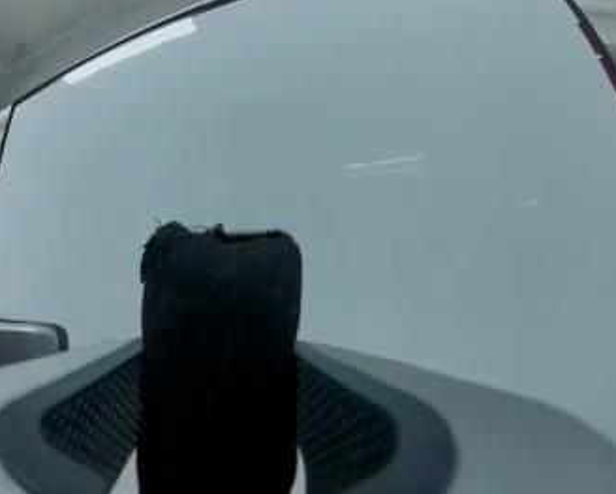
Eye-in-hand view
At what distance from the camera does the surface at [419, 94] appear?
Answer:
33.1 centimeters
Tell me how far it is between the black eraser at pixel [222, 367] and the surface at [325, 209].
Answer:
25.5 centimeters
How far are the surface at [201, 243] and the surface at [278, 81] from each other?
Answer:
35.0 centimeters
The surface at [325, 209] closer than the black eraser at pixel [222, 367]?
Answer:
No
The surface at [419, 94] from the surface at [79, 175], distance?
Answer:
55.1 centimeters
